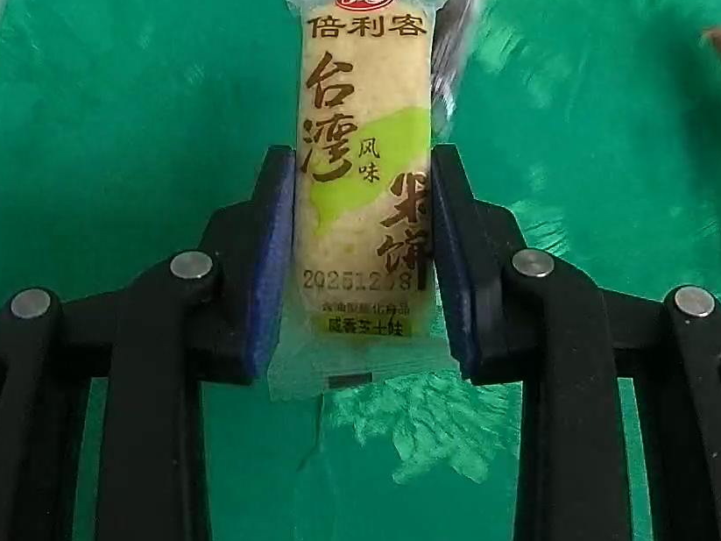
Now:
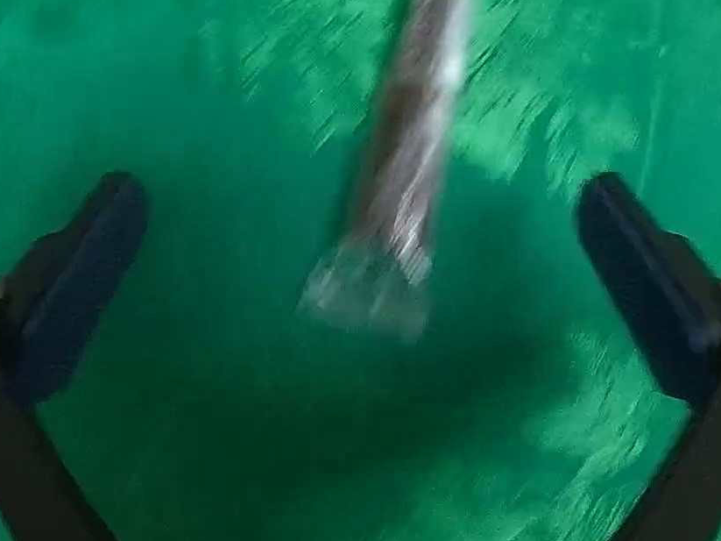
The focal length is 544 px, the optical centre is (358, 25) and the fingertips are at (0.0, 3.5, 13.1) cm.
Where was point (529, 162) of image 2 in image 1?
[508, 68]
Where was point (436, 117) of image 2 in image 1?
[467, 30]
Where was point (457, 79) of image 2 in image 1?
[478, 14]
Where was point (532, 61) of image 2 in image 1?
[513, 18]
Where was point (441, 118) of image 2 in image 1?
[468, 32]
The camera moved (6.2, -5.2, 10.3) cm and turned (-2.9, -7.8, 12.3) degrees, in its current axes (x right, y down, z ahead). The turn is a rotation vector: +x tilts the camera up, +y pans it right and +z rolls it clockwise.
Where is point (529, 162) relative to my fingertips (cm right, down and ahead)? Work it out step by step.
In image 1: (508, 68)
Lens distortion: small
Without the rotation = (508, 68) rotated by (2.9, 7.8, -12.3) degrees = (594, -1)
Disparity in y = -1 - 162 = -163 px
Pixels from centre = -1 - 25 = -26 px
Depth = (focal length × move down - pixels from centre × move ahead) / disparity = (544 × (-5.2) - (-26) × 10.3) / (-163) = (-2828.8 - (-267.8)) / (-163) = -2561 / (-163) = 15.7 cm
Right of the camera ≈ 5.2 cm
Down from the camera ≈ 4.2 cm
From the fingertips = (right, down, depth) - fingertips = (5.2, 4.2, 15.7) - (0.0, 3.5, 13.1) = (5.2, 0.7, 2.6) cm
Between the fingers? no
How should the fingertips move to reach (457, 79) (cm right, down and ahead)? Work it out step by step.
In image 1: (478, 14)
Lens distortion: small
Without the rotation = (478, 14) rotated by (2.9, 7.8, -12.3) degrees = (550, -49)
Disparity in y = -49 - 79 = -128 px
Pixels from centre = -49 - 25 = -74 px
Depth = (focal length × move down - pixels from centre × move ahead) / disparity = (544 × (-5.2) - (-74) × 10.3) / (-128) = (-2828.8 - (-762.2)) / (-128) = -2066.6 / (-128) = 16.1 cm
Right of the camera = (x - centre x) × depth / focal length = (457 - 358) × 16.1 / 544 = 2.9 cm
Down from the camera = (y - centre y) × depth / focal length = (79 - 25) × 16.1 / 544 = 1.6 cm
From the fingertips = (right, down, depth) - fingertips = (2.9, 1.6, 16.1) - (0.0, 3.5, 13.1) = (2.9, -1.9, 3.0) cm
Between the fingers? no
